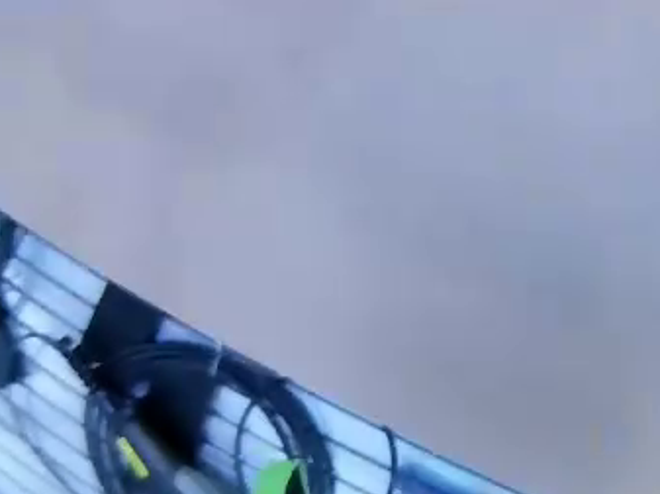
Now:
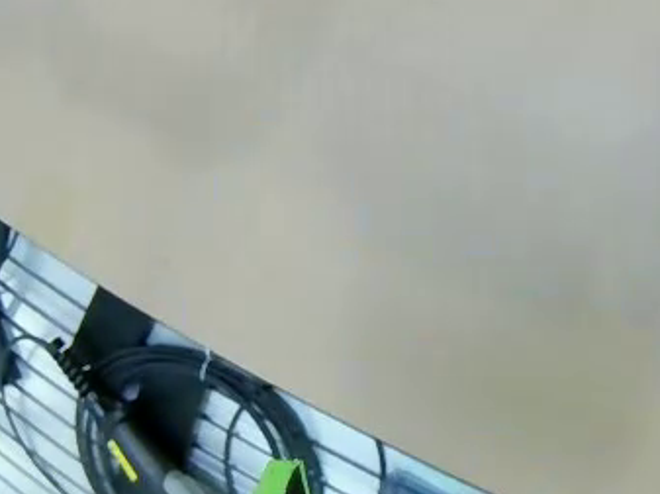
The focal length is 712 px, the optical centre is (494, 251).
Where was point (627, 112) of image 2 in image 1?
[641, 111]
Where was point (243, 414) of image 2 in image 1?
[254, 409]
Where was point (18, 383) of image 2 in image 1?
[25, 381]
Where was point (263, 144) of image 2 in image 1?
[280, 141]
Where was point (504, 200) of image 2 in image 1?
[520, 197]
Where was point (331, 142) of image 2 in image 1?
[349, 140]
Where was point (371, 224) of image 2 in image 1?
[388, 221]
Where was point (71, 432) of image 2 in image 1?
[79, 429]
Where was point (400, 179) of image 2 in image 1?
[418, 176]
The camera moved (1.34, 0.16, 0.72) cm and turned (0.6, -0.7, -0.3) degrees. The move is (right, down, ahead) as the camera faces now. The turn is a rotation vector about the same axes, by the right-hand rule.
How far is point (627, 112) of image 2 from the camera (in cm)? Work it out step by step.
In image 1: (641, 111)
Lens distortion: small
Without the rotation = (641, 111) rotated by (-0.6, 0.7, 0.3) degrees = (651, 119)
Disparity in x = 651 − 627 = 24 px
Pixels from centre = 651 − 494 = 157 px
Depth = (focal length × move right − pixels from centre × move ahead) ÷ disparity = (712 × 1.34 − 157 × 0.72) ÷ 24 = (954.08 − 113.04) ÷ 24 = 841.04 ÷ 24 = 35.0 cm
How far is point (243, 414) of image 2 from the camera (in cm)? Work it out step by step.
In image 1: (254, 409)
Lens distortion: too large to triangulate
Depth ≈ 55.4 cm
